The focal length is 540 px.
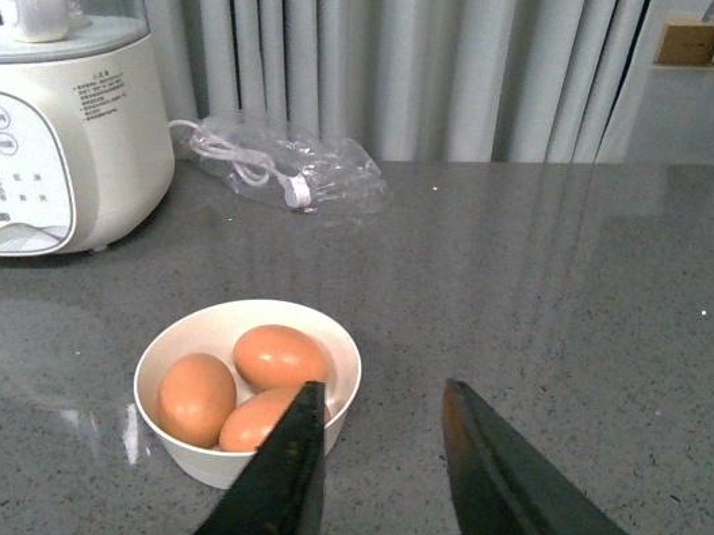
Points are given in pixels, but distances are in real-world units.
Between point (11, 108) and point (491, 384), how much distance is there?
0.374 m

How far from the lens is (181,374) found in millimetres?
281

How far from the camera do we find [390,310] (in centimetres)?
41.2

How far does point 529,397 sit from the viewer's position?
34.0cm

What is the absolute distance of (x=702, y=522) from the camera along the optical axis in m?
0.272

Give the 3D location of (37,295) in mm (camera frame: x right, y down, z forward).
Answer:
(-251, 22, 408)

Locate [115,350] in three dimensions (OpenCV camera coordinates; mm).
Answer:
(-165, 57, 358)

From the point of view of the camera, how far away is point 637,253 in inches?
19.87

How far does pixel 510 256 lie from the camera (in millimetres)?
491

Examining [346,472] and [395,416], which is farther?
[395,416]

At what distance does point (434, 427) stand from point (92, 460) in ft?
0.629

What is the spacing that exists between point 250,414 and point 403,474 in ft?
0.294

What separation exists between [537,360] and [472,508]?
0.305 m

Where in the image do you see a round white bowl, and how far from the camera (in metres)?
(192, 454), 0.241 metres

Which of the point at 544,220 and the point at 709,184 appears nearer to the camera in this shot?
the point at 544,220

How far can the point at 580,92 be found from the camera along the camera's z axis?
0.658m

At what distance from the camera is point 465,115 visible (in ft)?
2.227

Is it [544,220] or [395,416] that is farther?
[544,220]
